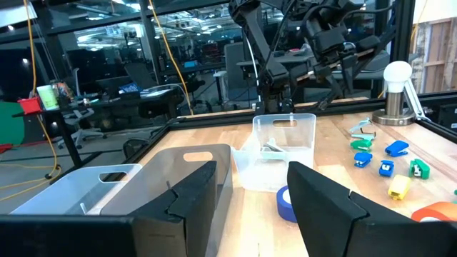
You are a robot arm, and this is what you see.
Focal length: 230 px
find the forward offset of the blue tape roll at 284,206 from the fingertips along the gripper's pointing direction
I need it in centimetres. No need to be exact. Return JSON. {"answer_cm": 19}
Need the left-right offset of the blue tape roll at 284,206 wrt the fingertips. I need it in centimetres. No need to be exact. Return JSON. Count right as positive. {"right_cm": 7}
